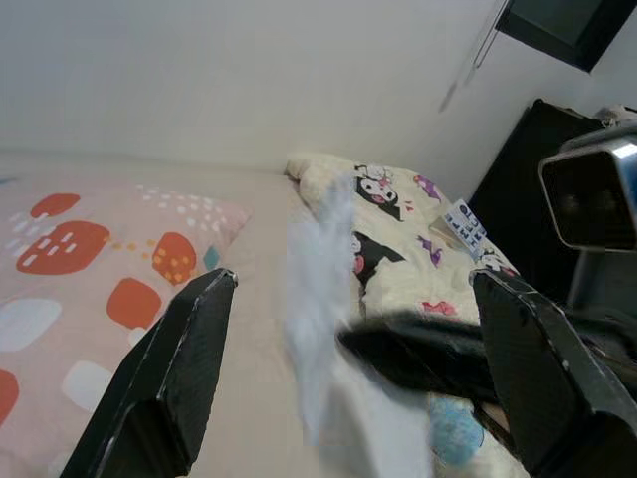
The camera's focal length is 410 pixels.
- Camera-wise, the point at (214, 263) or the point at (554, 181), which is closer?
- the point at (554, 181)
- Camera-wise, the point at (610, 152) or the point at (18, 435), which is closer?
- the point at (610, 152)
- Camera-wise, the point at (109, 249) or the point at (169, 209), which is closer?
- the point at (109, 249)
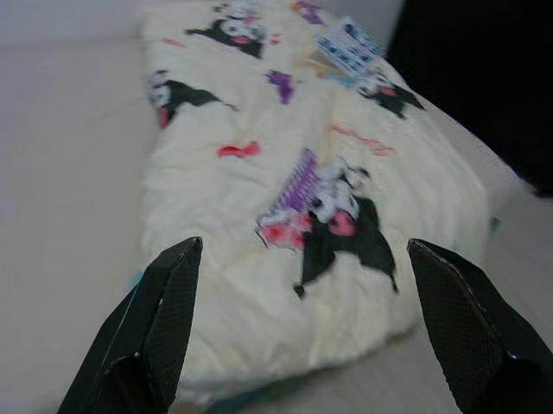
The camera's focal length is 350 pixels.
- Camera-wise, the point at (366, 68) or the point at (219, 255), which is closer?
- the point at (219, 255)
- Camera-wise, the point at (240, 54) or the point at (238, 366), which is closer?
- the point at (238, 366)
